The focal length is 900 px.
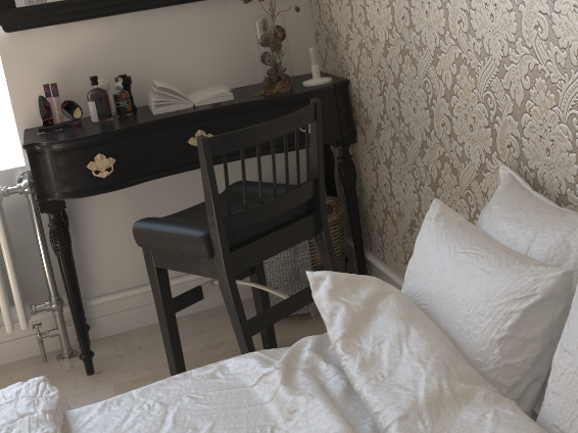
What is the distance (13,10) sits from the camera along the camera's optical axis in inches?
121

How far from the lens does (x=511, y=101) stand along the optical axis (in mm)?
2015

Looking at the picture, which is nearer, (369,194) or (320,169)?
(320,169)

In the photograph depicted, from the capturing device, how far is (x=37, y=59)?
319 centimetres

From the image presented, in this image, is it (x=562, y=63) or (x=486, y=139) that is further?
(x=486, y=139)

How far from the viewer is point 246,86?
3.38m

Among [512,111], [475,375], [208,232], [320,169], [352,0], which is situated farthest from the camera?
[352,0]

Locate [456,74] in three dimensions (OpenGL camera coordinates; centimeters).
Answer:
(43, 36, -226)

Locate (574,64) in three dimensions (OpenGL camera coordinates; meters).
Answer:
(0.56, 0.30, -1.72)

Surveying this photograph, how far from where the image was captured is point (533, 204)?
1.81m

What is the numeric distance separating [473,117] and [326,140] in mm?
922

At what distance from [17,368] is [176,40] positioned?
1.30 metres

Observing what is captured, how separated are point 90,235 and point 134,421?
172cm

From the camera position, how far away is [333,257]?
275 centimetres

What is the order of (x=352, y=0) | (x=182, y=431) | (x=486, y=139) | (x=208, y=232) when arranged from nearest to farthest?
(x=182, y=431), (x=486, y=139), (x=208, y=232), (x=352, y=0)

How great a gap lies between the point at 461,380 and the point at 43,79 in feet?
7.20

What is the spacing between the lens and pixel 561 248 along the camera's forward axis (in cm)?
164

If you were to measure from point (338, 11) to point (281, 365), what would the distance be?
1648 mm

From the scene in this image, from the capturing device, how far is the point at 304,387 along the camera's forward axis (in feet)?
5.50

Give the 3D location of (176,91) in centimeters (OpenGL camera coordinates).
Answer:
(-38, 43, -306)

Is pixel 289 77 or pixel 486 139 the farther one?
pixel 289 77

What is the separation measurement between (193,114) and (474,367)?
164 centimetres

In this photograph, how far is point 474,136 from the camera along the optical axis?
2.25 meters
